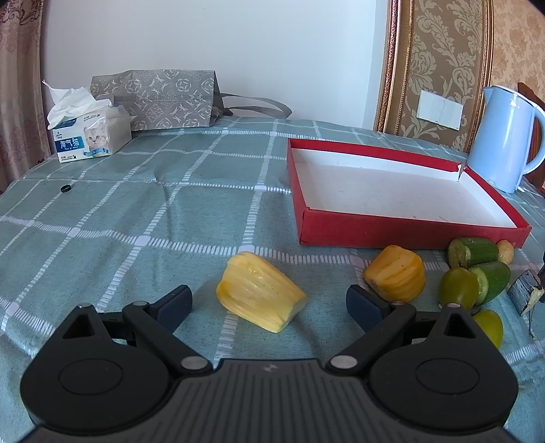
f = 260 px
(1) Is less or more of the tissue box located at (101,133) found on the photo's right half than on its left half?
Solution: Less
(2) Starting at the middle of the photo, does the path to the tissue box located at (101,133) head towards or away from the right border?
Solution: Away from
